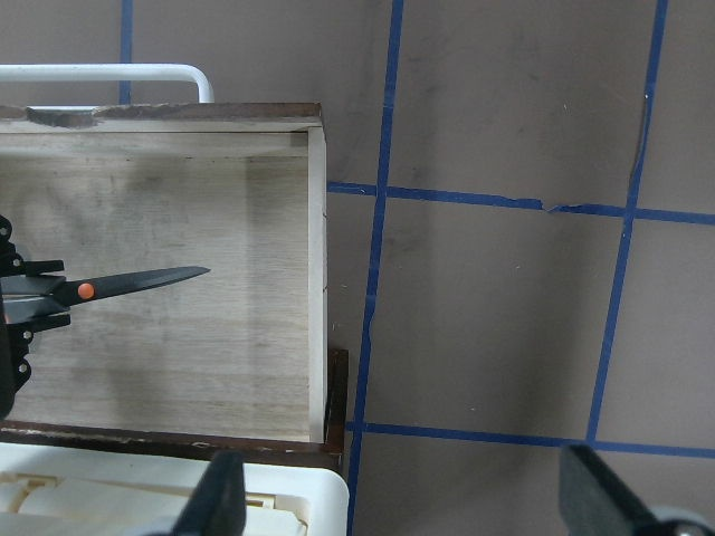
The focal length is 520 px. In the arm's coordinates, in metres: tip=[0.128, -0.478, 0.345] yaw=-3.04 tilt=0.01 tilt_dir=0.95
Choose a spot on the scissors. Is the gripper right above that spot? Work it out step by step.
Scissors: pixel (36, 298)
Spot straight below the gripper: (377, 291)
Offset right in the picture ≈ -0.212 m
Offset up in the picture ≈ 0.026 m
Picture right, in the arm's axes = (cos(yaw), sin(yaw)) = (cos(-3.04), sin(-3.04)) = (-0.995, -0.101)
Picture up, in the arm's axes = (-sin(yaw), cos(yaw)) = (0.101, -0.995)
Move = offset right × picture right + offset up × picture up = -0.212 × (-0.995, -0.101) + 0.026 × (0.101, -0.995) = (0.214, -0.004) m
Goal = tip + move = (0.128, -0.478) + (0.214, -0.004) = (0.342, -0.482) m
Length of the move = √(0.214² + (-0.004)²) = 0.214 m
Lined up (within 0.02 m)? 0.214 ≥ 0.02, so no
